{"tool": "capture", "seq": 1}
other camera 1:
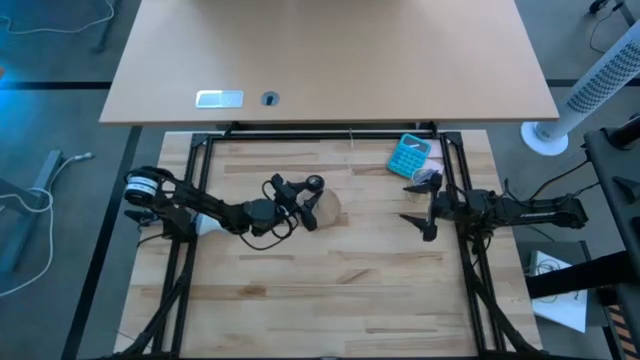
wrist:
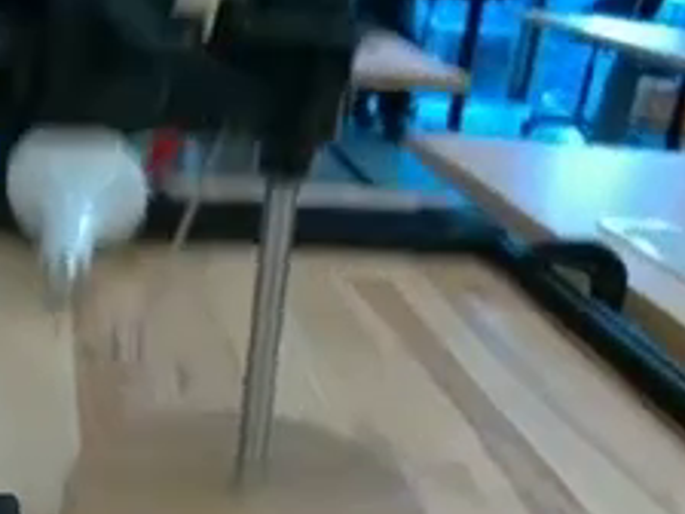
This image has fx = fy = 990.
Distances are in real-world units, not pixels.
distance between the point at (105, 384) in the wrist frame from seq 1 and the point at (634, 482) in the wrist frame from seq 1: 28.2 cm
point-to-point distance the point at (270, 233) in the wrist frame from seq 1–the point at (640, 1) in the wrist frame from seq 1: 416.8 cm
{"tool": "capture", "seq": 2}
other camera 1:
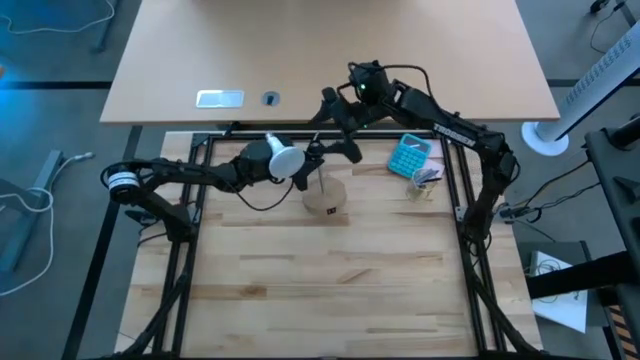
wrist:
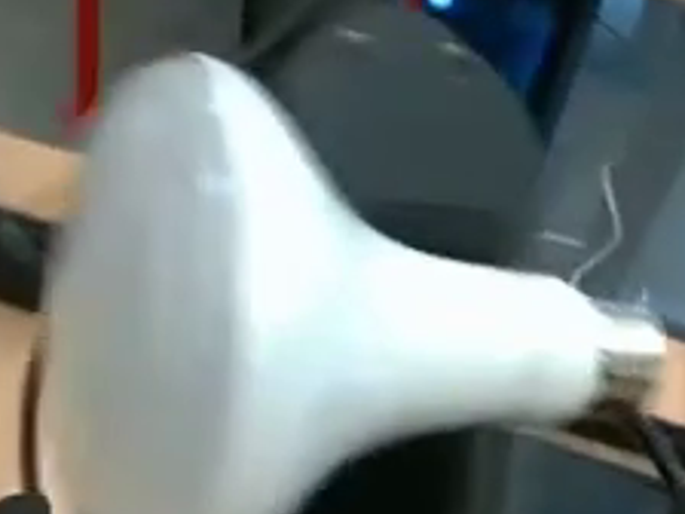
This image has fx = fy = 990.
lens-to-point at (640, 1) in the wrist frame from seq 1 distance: 419.7 cm
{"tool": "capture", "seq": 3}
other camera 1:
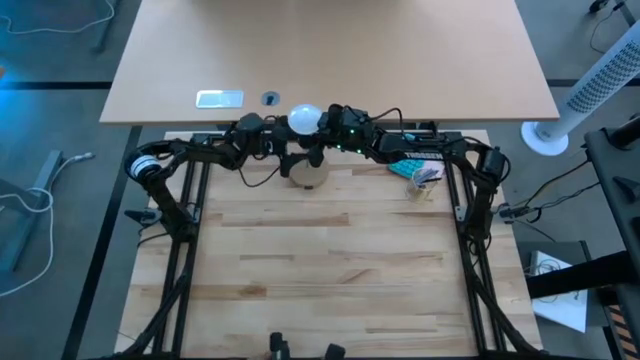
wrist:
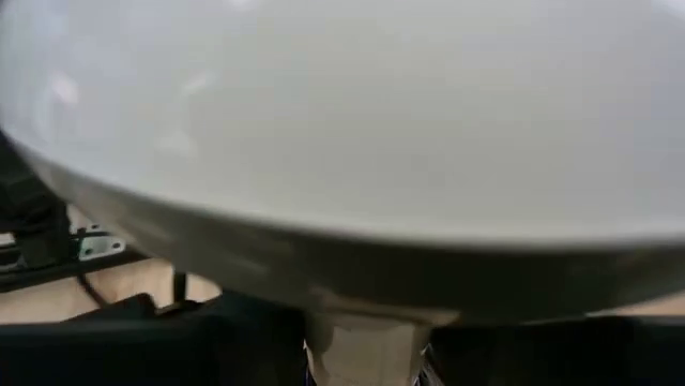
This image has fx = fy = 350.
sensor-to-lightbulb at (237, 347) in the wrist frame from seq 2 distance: 14.2 cm
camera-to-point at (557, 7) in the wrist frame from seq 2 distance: 237.4 cm
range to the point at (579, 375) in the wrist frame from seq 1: 62.8 cm
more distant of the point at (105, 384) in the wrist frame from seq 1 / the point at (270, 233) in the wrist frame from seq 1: the point at (105, 384) in the wrist frame from seq 1
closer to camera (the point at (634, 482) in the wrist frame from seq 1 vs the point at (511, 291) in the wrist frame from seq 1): the point at (634, 482) in the wrist frame from seq 1
